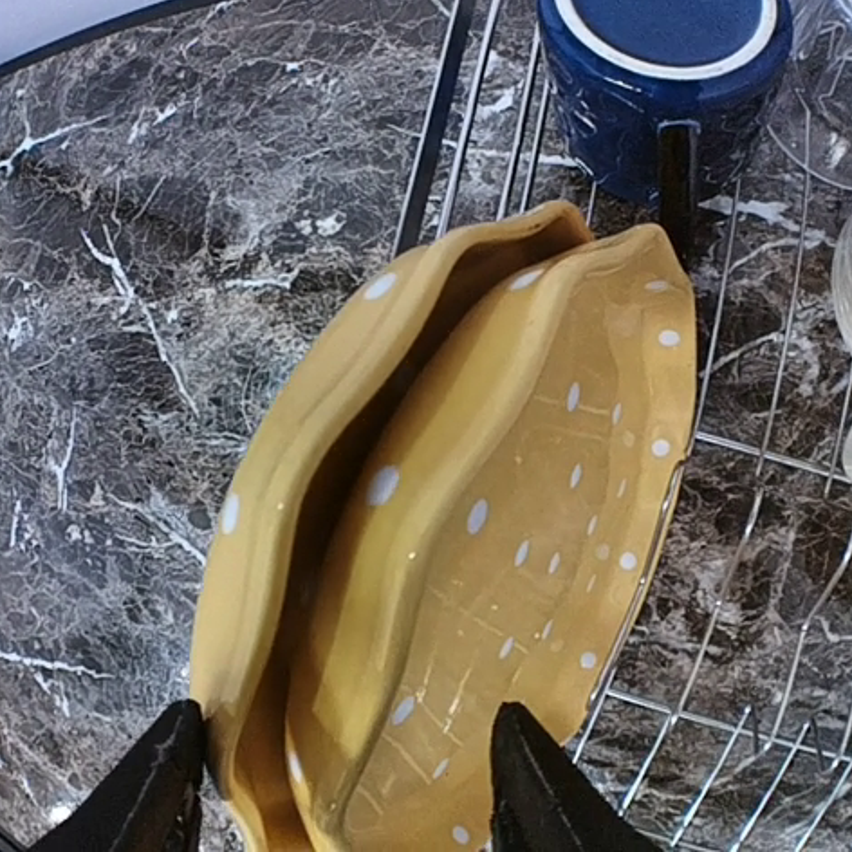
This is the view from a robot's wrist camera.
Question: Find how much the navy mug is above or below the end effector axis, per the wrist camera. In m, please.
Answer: 0.116 up

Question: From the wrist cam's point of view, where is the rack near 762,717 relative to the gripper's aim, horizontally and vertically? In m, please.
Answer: 0.185 to the right and 0.123 down

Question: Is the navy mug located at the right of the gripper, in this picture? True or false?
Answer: True.

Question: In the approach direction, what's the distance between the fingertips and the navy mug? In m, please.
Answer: 0.105

